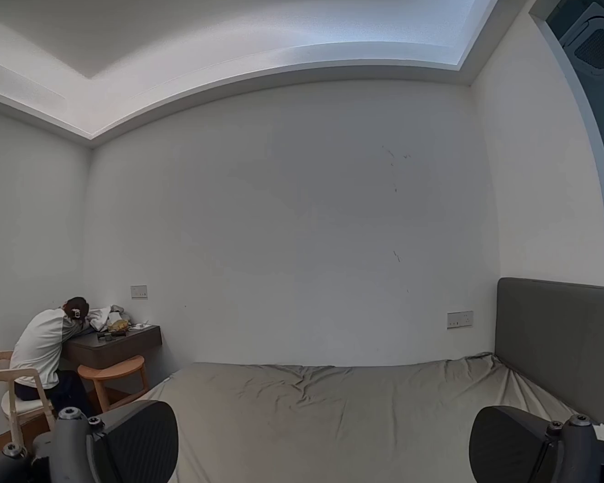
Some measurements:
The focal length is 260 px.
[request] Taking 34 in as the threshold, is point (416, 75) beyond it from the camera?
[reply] Yes.
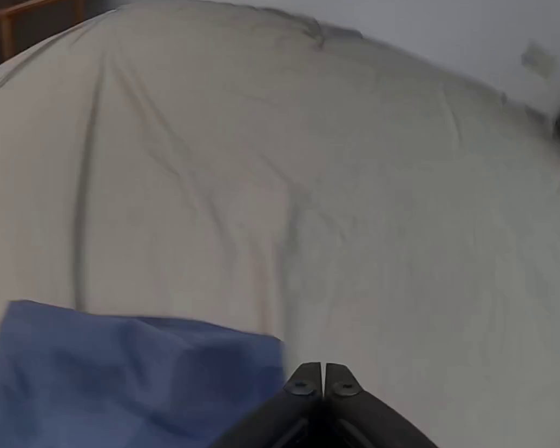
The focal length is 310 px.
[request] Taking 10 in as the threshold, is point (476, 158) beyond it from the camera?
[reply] Yes.
